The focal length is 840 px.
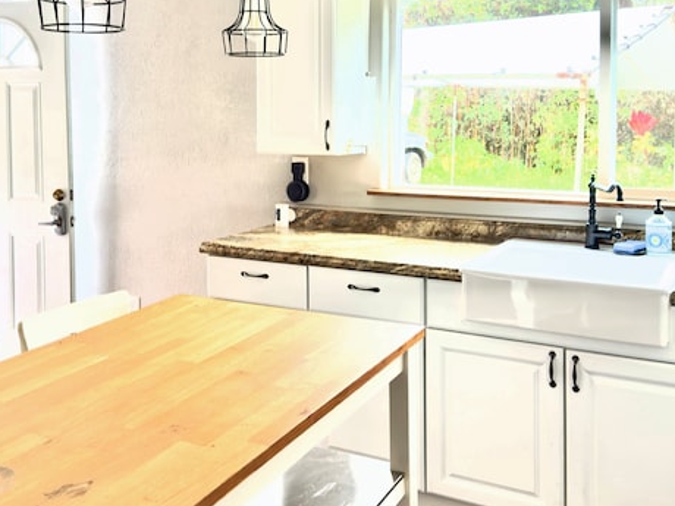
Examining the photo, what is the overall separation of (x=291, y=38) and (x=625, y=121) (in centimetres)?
134

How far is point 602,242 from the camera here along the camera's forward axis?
3062 mm

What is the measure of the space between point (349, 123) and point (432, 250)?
64 centimetres

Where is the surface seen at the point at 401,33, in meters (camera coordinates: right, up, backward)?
(0.27, 0.93, -3.55)

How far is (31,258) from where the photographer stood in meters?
4.19

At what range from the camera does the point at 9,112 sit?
13.7ft

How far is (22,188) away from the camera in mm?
4176

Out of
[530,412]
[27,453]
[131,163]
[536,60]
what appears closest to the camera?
[27,453]

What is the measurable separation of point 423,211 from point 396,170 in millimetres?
231

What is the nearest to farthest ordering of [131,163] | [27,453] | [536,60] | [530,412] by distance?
[27,453] < [530,412] < [536,60] < [131,163]

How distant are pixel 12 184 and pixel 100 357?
8.49ft

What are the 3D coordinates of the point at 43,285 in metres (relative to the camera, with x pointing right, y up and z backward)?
(-1.46, -0.16, -4.19)

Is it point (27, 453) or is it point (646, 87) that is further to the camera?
point (646, 87)

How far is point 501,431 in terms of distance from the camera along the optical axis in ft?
9.08

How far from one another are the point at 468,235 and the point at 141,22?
1.91 m

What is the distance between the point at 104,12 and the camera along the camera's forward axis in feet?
13.5

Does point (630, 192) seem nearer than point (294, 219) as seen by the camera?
Yes

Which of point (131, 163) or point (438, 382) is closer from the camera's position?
point (438, 382)

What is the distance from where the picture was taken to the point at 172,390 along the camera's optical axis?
168cm

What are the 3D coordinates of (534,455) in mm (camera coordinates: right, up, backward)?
(638, -654, -2720)

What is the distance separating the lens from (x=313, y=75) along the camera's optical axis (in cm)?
334

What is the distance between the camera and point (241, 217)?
3900 millimetres

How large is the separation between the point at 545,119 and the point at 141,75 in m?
1.95
